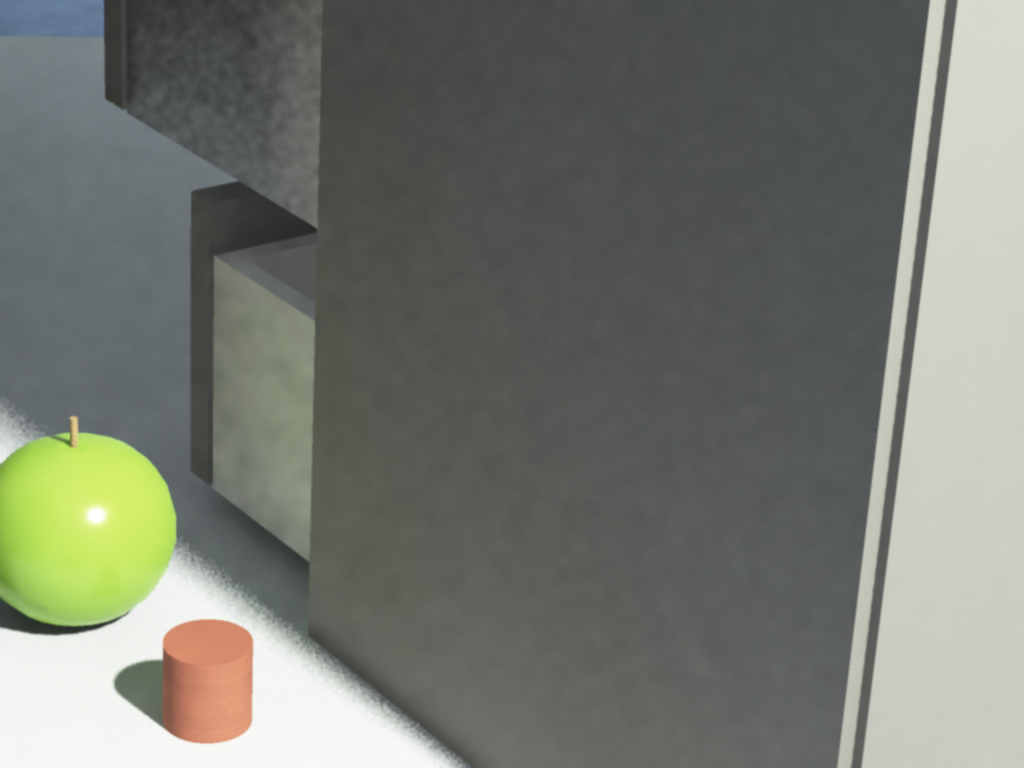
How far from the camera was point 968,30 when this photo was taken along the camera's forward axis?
2.014ft

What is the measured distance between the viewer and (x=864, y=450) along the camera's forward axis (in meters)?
0.66

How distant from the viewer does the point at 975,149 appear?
0.63m

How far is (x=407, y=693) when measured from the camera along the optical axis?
85.7cm

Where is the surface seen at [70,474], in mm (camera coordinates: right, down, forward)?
(-139, 29, 871)

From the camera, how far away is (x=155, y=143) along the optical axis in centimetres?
130.3

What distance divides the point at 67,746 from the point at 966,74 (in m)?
0.37

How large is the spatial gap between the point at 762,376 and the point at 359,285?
0.597 ft

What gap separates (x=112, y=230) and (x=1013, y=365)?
61.4cm

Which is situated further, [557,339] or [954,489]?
[557,339]

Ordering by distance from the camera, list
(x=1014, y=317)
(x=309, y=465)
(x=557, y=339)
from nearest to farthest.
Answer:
(x=1014, y=317) → (x=557, y=339) → (x=309, y=465)

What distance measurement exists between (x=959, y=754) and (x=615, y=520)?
111mm

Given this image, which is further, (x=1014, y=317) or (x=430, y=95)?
(x=430, y=95)

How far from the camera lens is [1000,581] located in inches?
27.54

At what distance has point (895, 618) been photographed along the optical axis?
0.68 metres

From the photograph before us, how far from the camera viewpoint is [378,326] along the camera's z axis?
82.4cm

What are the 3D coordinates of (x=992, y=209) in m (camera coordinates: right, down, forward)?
(0.112, -0.041, 0.642)

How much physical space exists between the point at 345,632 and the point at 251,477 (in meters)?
0.09

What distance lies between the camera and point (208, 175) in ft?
4.16

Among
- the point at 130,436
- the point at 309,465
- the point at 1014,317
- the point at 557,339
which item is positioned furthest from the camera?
the point at 130,436

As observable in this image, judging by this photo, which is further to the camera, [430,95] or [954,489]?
[430,95]

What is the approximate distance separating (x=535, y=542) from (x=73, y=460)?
6.90 inches

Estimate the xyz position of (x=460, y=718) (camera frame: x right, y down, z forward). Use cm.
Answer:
(-1.6, 10.1, 83.5)
